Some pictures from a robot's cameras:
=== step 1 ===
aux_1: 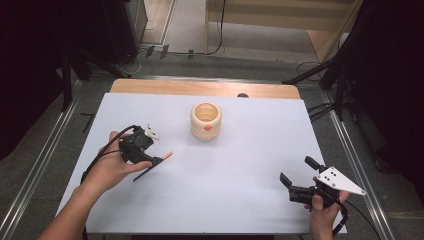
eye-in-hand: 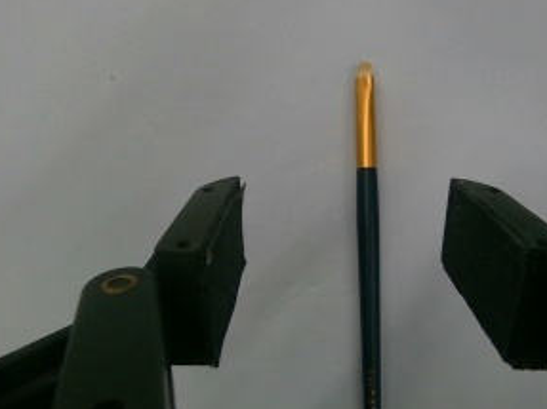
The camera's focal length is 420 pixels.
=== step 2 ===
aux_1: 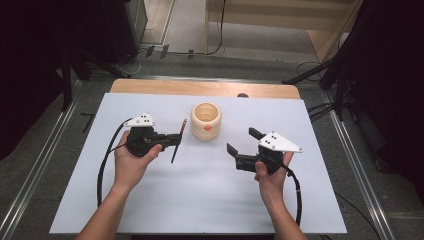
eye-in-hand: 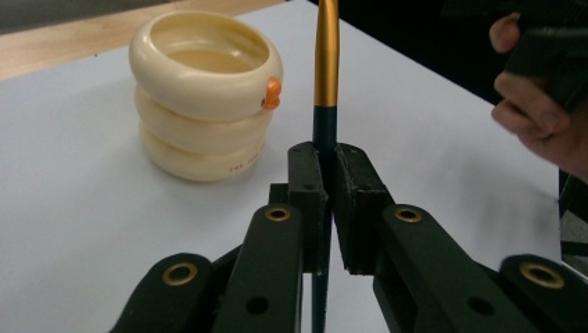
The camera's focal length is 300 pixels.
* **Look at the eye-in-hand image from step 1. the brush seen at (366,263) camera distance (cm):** 15
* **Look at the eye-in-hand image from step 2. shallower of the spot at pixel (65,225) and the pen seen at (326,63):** pen seen at (326,63)
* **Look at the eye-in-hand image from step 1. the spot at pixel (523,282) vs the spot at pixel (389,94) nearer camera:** spot at pixel (523,282)
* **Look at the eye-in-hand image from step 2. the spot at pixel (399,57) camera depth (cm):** 51
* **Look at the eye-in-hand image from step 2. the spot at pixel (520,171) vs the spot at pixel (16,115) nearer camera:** spot at pixel (16,115)
